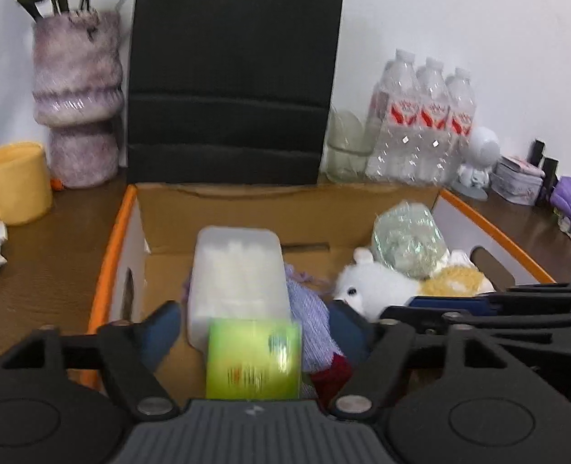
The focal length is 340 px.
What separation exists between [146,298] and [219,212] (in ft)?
0.327

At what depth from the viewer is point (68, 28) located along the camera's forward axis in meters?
0.284

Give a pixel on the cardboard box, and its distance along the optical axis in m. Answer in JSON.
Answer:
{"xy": [112, 256], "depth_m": 0.182}

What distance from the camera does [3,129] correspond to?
0.422 metres

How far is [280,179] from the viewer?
0.444m

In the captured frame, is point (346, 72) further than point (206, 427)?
Yes

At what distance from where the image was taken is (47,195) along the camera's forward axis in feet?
1.123

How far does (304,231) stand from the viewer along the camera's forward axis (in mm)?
337

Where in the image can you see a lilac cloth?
(309,318)

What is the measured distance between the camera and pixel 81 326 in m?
0.217

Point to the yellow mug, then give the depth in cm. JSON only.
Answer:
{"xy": [11, 184], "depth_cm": 28.4}

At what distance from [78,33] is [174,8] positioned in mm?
120

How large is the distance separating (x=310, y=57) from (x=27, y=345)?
0.399 meters

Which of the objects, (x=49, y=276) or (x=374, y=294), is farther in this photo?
(x=49, y=276)

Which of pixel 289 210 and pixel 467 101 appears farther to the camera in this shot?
pixel 467 101

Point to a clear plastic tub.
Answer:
(236,276)

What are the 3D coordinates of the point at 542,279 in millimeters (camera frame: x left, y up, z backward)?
(-225, -42, -231)

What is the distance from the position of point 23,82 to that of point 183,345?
51.4 centimetres

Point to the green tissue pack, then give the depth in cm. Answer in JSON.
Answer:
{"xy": [253, 366], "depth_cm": 13.8}

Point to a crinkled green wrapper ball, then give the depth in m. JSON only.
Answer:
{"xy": [409, 239], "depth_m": 0.257}

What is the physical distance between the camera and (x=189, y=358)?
0.696 ft

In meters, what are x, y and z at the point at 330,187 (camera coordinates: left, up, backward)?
(-0.044, 0.043, -0.321)

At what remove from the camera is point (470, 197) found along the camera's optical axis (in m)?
0.576
